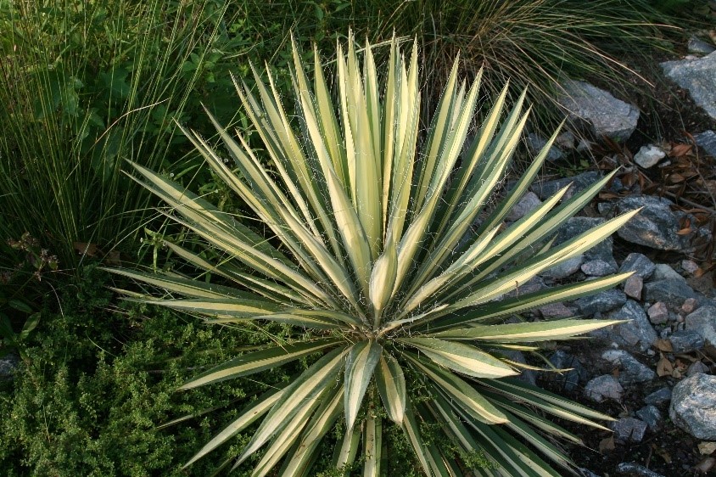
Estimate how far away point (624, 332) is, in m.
3.555
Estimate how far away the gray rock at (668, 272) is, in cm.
381.1
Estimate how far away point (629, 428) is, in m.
3.207
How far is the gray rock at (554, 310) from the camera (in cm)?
360.2
